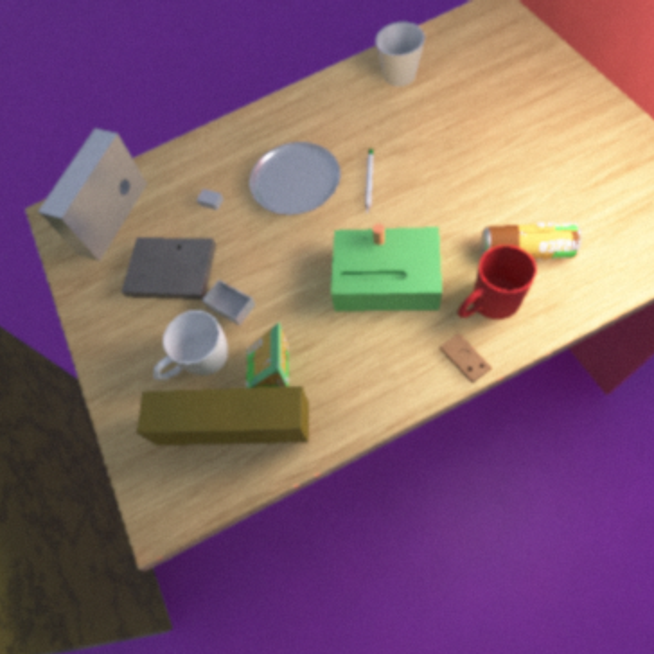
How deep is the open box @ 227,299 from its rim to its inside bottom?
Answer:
roughly 2.1 cm
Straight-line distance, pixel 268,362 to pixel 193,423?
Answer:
roughly 13.1 cm
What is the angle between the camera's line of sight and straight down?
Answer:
roughly 27 deg
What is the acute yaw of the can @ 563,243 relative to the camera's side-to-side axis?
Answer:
roughly 2 deg
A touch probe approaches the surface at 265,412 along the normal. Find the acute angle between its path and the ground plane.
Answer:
roughly 90 deg
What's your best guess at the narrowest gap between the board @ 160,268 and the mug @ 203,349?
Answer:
roughly 5.8 cm
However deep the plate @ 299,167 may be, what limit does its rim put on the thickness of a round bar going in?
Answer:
roughly 15.7 cm
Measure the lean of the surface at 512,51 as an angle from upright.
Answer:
roughly 90 deg
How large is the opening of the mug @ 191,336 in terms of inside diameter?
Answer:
roughly 8.0 cm
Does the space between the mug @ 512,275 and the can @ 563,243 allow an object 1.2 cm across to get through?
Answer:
yep
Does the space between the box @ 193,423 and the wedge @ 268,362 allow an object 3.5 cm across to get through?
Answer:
nope
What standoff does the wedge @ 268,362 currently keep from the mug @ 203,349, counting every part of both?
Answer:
roughly 3.0 cm
